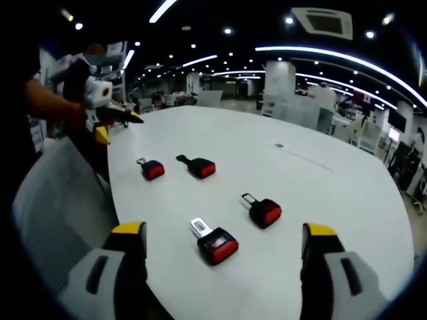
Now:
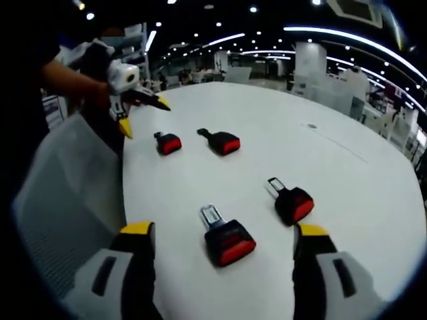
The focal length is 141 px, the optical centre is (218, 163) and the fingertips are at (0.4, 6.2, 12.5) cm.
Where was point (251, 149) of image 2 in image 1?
[225, 170]
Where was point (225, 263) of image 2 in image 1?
[216, 262]
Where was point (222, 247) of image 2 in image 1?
[213, 248]
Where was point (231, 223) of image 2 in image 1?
[216, 230]
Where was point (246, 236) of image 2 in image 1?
[230, 238]
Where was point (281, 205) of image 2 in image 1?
[254, 214]
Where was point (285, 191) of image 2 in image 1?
[257, 202]
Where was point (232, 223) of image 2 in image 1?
[217, 230]
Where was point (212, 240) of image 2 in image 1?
[204, 244]
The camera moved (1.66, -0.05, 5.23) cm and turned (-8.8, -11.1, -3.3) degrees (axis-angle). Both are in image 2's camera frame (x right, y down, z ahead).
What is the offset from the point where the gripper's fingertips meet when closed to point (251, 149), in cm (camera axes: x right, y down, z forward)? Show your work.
In image 1: (225, 170)
Lens distortion: small
Corrected for the turn = (225, 170) rotated by (8.8, 11.1, 3.3) degrees = (253, 149)
Parallax in x = 253 - 251 = 2 px, too small to triangulate
Depth ≈ 33.1 cm
Right of the camera ≈ 8.1 cm
Down from the camera ≈ -3.5 cm
From the fingertips = (right, down, depth) - fingertips = (8.1, -3.5, 33.1) - (0.4, 6.2, 12.5) = (7.7, -9.7, 20.6) cm
Between the fingers? no
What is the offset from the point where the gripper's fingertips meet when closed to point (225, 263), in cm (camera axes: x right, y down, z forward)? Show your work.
In image 1: (216, 262)
Lens distortion: noticeable, but triangulation still works here
Corrected for the turn = (216, 262) rotated by (8.8, 11.1, 3.3) degrees = (238, 234)
Parallax in y = 234 - 263 = -29 px
Pixels from centre = 234 - 163 = 71 px
Depth = (focal length * move down - pixels from centre * move ahead) / parallax = (141 * (-0.05) - 71 * 5.23) / (-29) = (-7.05 - 371.33) / (-29) = -378.38 / (-29) = 13.0 cm
Right of the camera ≈ 0.8 cm
Down from the camera ≈ 11.3 cm
From the fingertips = (right, down, depth) - fingertips = (0.8, 11.3, 13.0) - (0.4, 6.2, 12.5) = (0.4, 5.1, 0.5) cm
Between the fingers? no
